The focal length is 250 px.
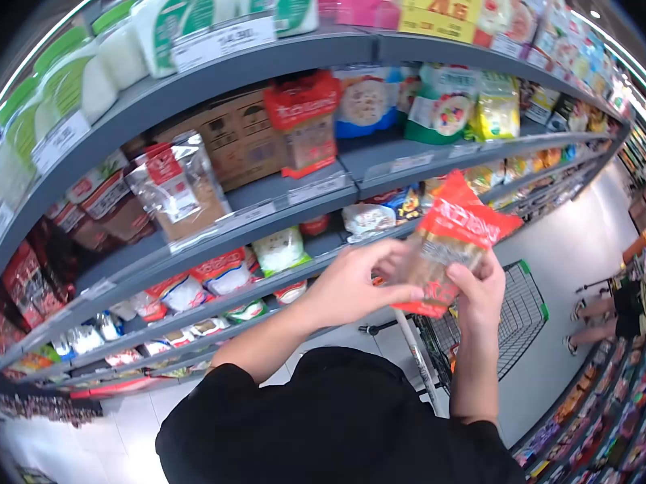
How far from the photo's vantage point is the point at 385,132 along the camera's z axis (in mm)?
526

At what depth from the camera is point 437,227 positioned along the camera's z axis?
250 mm

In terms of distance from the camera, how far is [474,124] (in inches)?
19.12

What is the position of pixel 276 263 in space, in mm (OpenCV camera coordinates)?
(-119, 55, 624)

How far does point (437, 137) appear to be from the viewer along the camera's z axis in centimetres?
49.5

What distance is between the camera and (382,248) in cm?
29.0

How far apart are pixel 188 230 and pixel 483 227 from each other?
1.437 ft

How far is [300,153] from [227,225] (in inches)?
6.79

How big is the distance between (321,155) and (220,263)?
0.314 metres

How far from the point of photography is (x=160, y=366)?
101.4 cm

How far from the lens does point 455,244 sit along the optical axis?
260 millimetres

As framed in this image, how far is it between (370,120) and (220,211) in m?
0.347

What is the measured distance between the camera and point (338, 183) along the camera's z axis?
1.359 ft

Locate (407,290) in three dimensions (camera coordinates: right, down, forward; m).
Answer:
(0.101, 0.057, 0.279)

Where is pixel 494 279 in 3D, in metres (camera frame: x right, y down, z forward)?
(0.227, 0.047, 0.267)

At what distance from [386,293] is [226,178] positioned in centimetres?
33.9

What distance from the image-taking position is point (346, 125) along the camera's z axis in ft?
1.560
